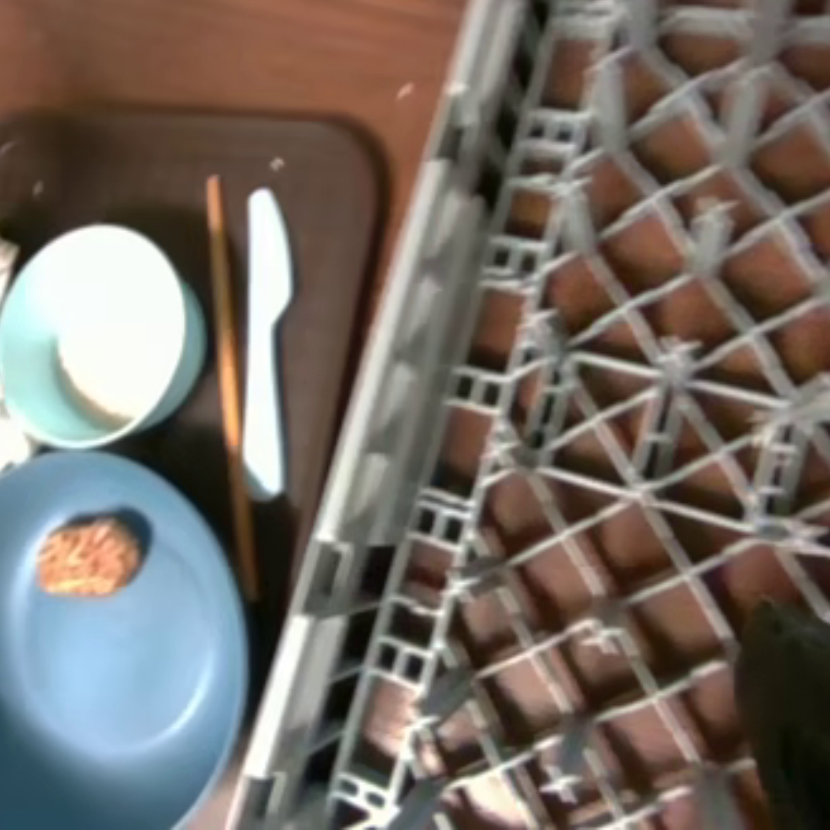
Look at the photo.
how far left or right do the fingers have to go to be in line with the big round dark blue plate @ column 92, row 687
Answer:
Measured left/right from the fingertips, the big round dark blue plate @ column 92, row 687 sits 0.141 metres to the left.
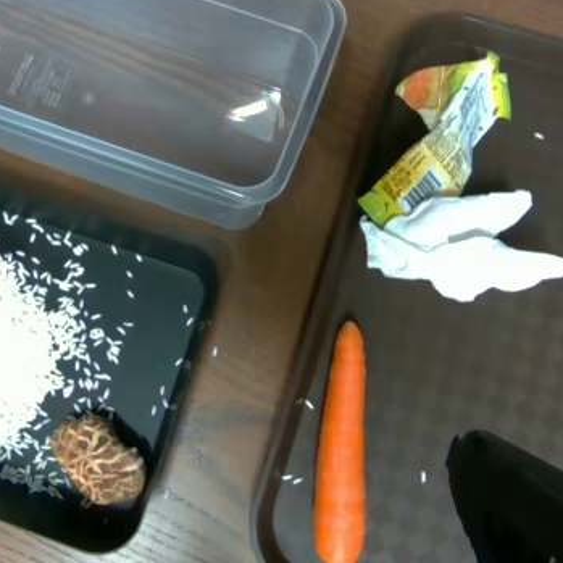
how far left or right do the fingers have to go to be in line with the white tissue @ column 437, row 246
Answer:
Measured left/right from the fingertips, the white tissue @ column 437, row 246 sits 0.144 metres to the right.
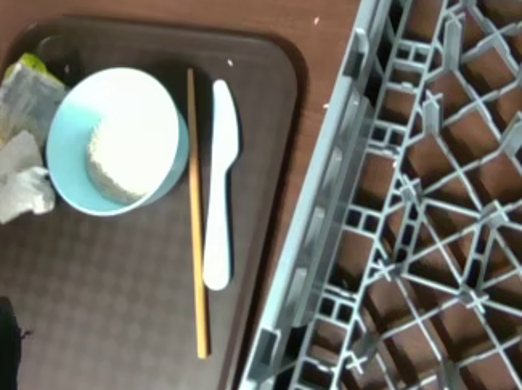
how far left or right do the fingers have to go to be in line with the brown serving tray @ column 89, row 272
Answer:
Measured left/right from the fingertips, the brown serving tray @ column 89, row 272 sits 0.174 metres to the left.
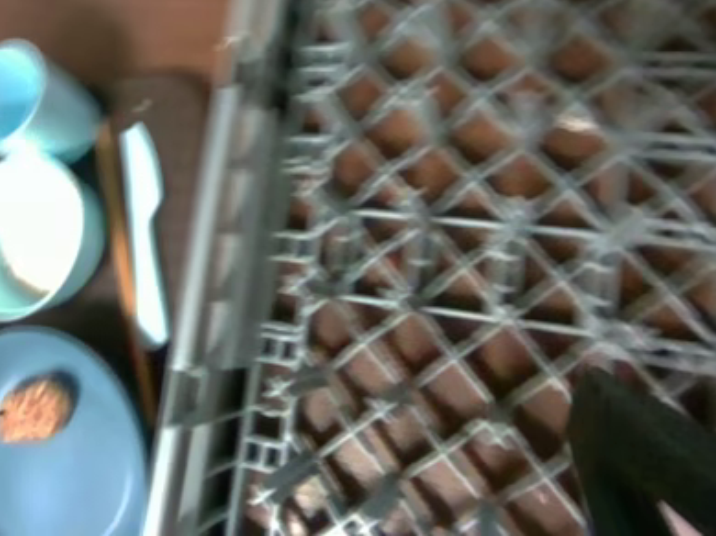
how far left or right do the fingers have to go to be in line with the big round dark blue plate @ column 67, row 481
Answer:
Measured left/right from the fingertips, the big round dark blue plate @ column 67, row 481 sits 0.161 metres to the left.
